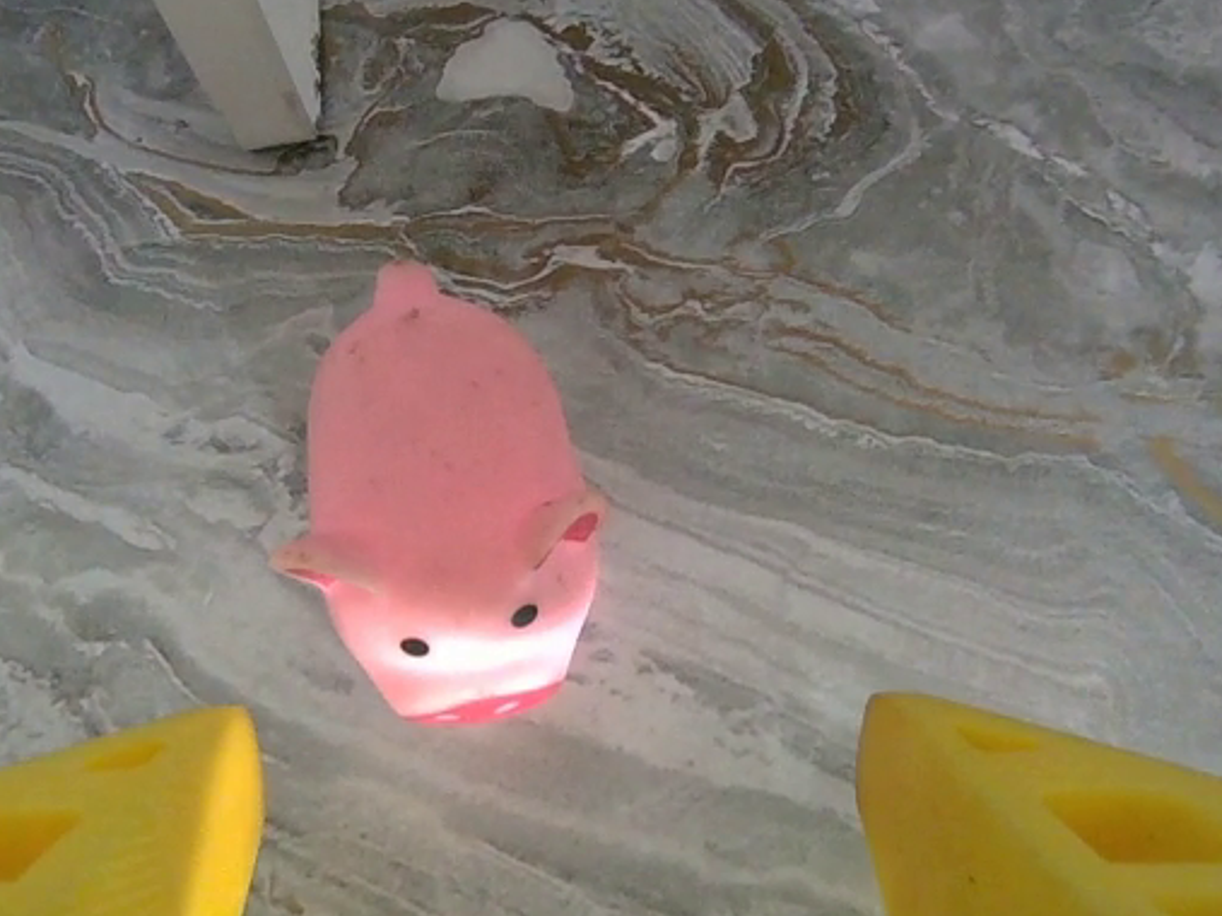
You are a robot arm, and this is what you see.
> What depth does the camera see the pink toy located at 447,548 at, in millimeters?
92 millimeters
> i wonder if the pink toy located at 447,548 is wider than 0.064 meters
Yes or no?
no
